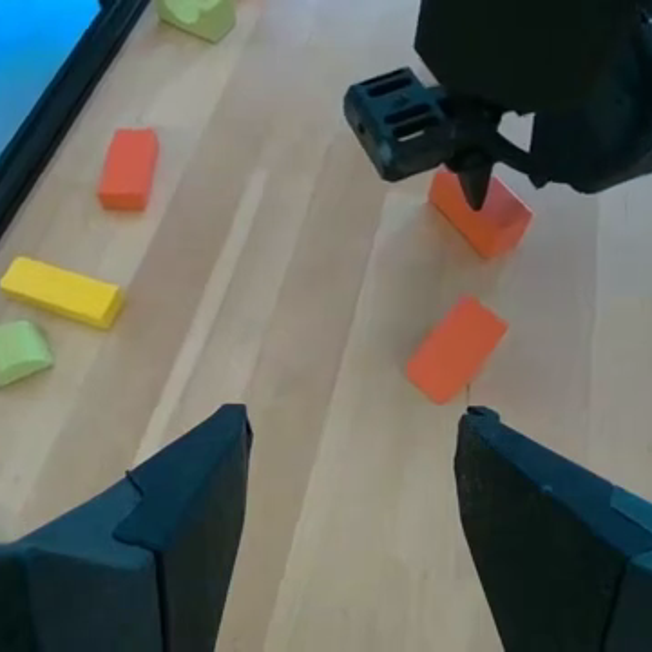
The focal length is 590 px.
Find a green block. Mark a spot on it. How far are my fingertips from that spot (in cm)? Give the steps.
Where the fingertips would meet: at (351, 435), depth ≈ 11.0 cm
Green block: at (15, 345), depth ≈ 33.6 cm
Ahead = object depth - fingertip depth = 33.6 - 11.0 = 22.6 cm
Right of the fingertips ≈ -17.2 cm
Down from the fingertips ≈ -1.2 cm
Total distance = √(ahead² + right² + down²) = √(22.6² + (-17.2)² + (-1.2)²) = 28.4 cm
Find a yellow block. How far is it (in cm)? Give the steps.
Position in the image: (40, 283)
Opposite edges: (6, 274), (119, 310)
Size in pixels = √((119 - 6)² + (310 - 274)²) = 119 px
Actual size ≈ 7.5 cm
Depth = focal length · actual size / size in pixels = 590 · 7.5 / 119 = 37.2 cm
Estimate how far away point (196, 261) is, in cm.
37.9
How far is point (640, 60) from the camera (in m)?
0.223
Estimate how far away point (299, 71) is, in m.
0.466
